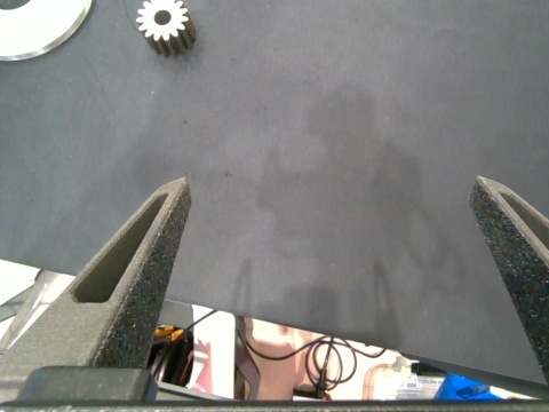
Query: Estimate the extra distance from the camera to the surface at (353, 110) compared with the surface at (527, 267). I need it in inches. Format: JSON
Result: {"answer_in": 8.6}
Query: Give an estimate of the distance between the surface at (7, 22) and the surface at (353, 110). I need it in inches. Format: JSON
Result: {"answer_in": 12.1}
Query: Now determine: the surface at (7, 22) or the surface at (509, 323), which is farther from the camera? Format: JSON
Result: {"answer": "surface at (7, 22)"}
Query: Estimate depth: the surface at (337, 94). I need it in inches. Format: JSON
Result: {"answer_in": 12.3}
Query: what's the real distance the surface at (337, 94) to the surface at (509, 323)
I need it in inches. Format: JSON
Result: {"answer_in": 8.9}
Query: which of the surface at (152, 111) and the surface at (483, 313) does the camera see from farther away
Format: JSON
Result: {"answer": "surface at (152, 111)"}
